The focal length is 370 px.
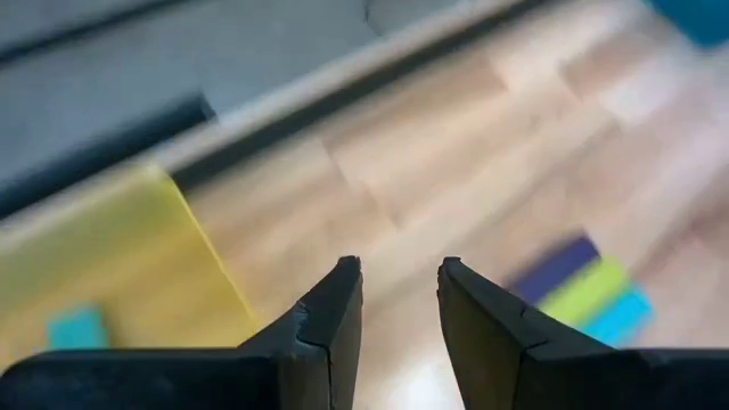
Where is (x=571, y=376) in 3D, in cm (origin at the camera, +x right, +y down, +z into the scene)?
(2.6, 2.2, 4.7)

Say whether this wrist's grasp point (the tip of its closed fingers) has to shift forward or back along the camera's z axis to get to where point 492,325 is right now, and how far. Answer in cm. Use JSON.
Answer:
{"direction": "back", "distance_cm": 4.1}

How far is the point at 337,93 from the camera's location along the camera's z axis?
0.950 feet

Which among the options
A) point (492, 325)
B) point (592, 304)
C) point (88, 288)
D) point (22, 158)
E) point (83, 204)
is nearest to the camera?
point (492, 325)

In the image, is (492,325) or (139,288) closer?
(492,325)

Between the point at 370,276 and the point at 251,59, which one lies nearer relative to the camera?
the point at 370,276

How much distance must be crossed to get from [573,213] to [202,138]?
292 mm

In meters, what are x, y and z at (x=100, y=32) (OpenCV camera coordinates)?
(-0.910, -0.601, 1.243)

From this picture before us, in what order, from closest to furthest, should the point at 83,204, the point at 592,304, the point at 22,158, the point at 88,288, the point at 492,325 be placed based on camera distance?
the point at 492,325, the point at 83,204, the point at 88,288, the point at 592,304, the point at 22,158

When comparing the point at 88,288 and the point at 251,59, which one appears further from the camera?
the point at 251,59

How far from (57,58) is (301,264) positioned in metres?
1.451

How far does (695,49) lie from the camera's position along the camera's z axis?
1.216 feet

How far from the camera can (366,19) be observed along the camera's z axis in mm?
1392

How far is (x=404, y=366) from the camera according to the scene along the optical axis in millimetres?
244

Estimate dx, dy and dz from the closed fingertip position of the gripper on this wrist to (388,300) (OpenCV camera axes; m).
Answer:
(0.005, 0.044, 0.146)

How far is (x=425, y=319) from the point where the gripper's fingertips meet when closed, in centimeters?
15.9

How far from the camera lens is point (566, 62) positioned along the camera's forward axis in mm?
344

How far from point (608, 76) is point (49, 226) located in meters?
0.442

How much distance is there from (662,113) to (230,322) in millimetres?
411

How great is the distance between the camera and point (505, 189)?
0.965ft

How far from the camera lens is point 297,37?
133.2cm

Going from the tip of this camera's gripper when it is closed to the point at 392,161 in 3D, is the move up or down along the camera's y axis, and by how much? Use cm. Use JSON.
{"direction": "up", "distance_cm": 5.6}

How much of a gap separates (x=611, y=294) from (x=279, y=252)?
23.8 centimetres

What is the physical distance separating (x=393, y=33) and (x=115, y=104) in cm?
98.6

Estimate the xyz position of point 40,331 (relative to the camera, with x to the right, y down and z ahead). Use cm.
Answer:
(-20.0, 7.5, 22.3)

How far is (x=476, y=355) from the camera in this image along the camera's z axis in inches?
2.99

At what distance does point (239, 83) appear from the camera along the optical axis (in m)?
1.247
